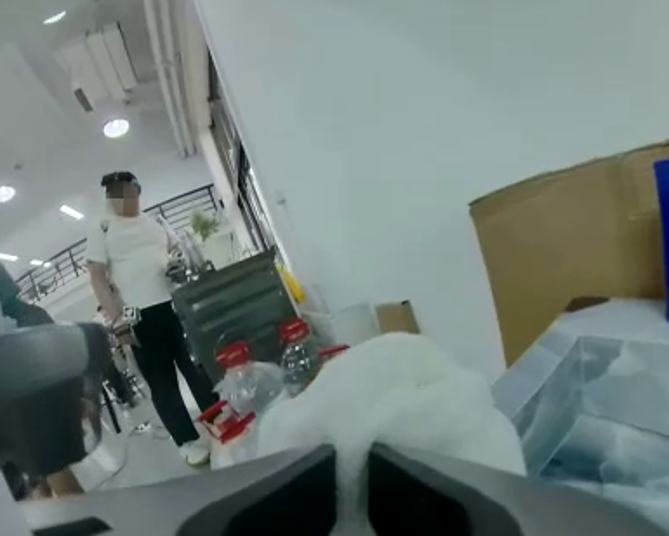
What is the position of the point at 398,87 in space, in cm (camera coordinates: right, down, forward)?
(14.8, -44.4, 58.4)

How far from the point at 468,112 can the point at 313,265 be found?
48.83 inches

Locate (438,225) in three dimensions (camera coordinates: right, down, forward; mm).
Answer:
(259, -112, 635)

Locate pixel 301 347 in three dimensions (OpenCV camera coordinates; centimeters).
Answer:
(-13.3, 30.8, 99.2)

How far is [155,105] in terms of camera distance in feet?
15.140

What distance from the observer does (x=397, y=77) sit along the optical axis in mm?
576

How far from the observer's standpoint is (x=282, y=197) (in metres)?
1.668

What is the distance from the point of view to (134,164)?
5.080m

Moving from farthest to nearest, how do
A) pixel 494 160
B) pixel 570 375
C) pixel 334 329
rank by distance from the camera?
pixel 334 329
pixel 494 160
pixel 570 375

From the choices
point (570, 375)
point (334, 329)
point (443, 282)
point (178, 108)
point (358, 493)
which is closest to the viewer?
point (358, 493)

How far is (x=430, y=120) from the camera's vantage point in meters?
0.545

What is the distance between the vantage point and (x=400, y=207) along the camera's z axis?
0.741 metres

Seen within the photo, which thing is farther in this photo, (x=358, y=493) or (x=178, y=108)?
(x=178, y=108)

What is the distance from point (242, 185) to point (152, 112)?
322.7cm

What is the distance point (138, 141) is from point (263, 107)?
5720mm

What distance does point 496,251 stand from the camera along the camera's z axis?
48.6 centimetres

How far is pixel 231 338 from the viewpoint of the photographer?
1045 mm

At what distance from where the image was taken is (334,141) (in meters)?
0.926

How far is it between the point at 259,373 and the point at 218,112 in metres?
5.056

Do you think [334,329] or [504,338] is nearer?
[504,338]

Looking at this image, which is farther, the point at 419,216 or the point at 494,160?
the point at 419,216

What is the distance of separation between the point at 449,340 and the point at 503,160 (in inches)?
20.54

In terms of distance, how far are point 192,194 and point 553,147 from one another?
6584 millimetres
